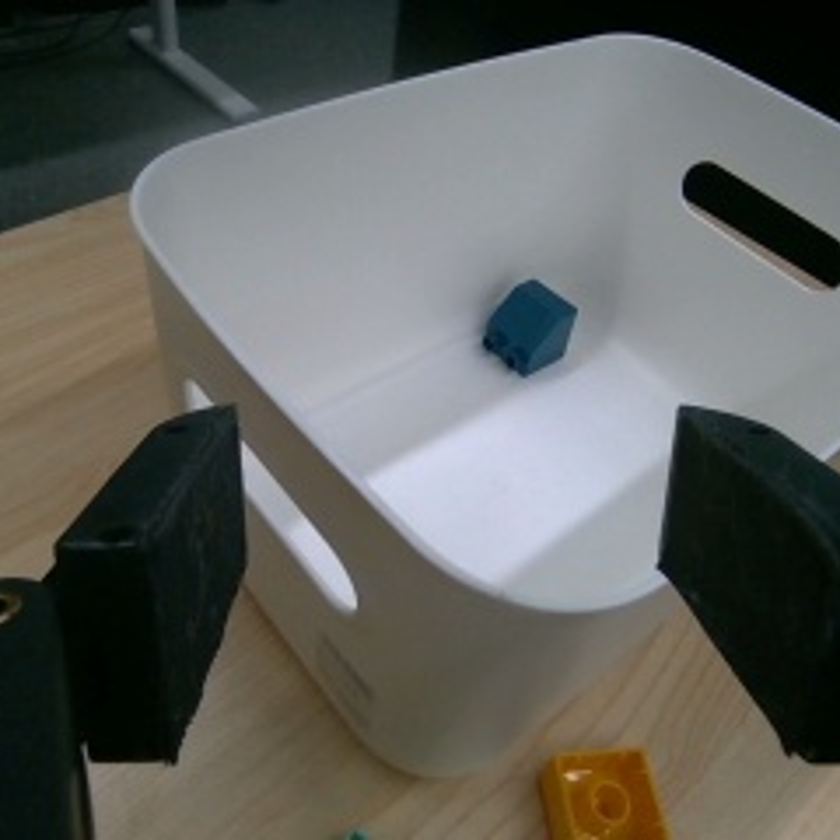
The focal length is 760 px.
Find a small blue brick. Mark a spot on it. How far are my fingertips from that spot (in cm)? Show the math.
Where the fingertips would meet: at (446, 471), depth ≈ 11.4 cm
Small blue brick: at (530, 327), depth ≈ 37.4 cm
Ahead = object depth − fingertip depth = 37.4 − 11.4 = 26.0 cm
Right of the fingertips ≈ 6.3 cm
Down from the fingertips ≈ -5.4 cm
Total distance = √(ahead² + right² + down²) = √(26.0² + 6.3² + (-5.4)²) = 27.3 cm
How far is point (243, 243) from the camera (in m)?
0.263
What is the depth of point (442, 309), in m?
0.373
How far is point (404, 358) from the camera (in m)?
0.371
